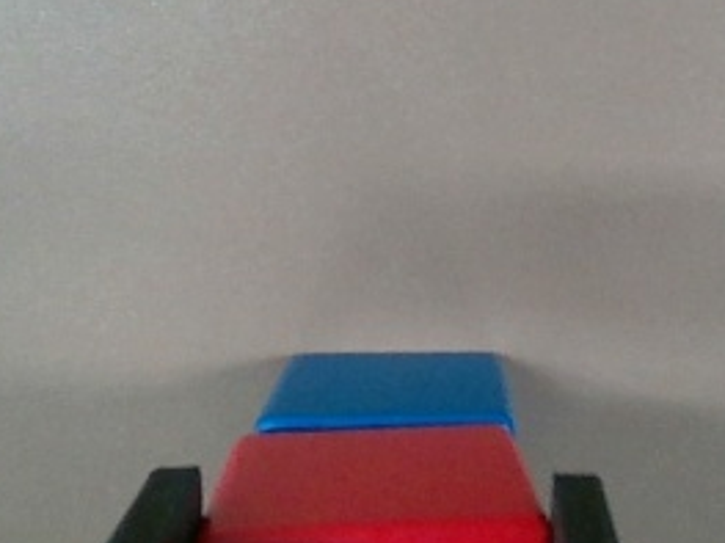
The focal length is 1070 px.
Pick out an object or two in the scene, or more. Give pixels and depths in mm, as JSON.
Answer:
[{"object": "blue cube", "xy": [384, 395], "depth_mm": 217}]

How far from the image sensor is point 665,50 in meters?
0.230

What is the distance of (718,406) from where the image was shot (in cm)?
24.2

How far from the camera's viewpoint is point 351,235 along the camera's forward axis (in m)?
0.242

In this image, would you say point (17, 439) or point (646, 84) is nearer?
point (646, 84)

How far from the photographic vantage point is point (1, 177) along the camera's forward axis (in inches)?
9.64

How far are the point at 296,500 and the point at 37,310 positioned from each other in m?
0.113

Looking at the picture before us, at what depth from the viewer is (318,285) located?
0.801ft

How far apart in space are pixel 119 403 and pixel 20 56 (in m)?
0.081

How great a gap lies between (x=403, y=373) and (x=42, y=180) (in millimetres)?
92

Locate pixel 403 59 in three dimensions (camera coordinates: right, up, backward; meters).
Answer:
(0.009, 0.047, -0.234)

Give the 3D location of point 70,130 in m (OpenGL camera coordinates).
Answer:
(-0.065, 0.032, -0.242)

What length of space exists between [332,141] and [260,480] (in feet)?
0.310

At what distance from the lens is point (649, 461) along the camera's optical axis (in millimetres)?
246

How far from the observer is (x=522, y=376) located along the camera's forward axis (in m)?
0.245

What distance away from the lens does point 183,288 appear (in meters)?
0.246
